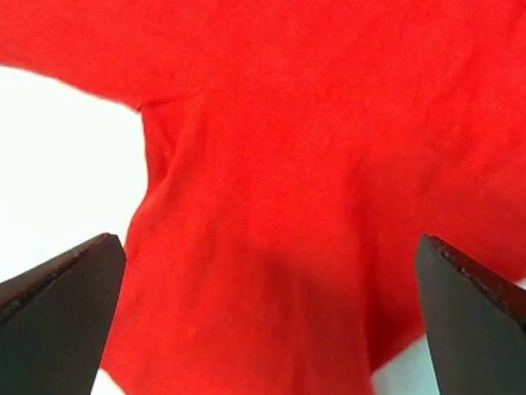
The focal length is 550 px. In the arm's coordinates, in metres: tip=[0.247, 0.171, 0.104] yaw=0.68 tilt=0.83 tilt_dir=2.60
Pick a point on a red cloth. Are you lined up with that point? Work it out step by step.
Red cloth: pixel (373, 46)
Going straight down, the gripper lands at: (353, 203)
Gap right in the picture ≈ 0.007 m
Gap up in the picture ≈ 0.065 m
Picture right, in the arm's axes = (cos(yaw), sin(yaw)) = (cos(0.68), sin(0.68)) = (0.778, 0.629)
Picture up, in the arm's axes = (-sin(yaw), cos(yaw)) = (-0.629, 0.778)
Move = gap right × picture right + gap up × picture up = 0.007 × (0.778, 0.629) + 0.065 × (-0.629, 0.778) = (-0.035, 0.055) m
Goal = tip + move = (0.247, 0.171) + (-0.035, 0.055) = (0.212, 0.226) m
Length of the move = √((-0.035)² + 0.055²) = 0.065 m
Lined up (within 0.02 m)? 0.065 ≥ 0.02, so no
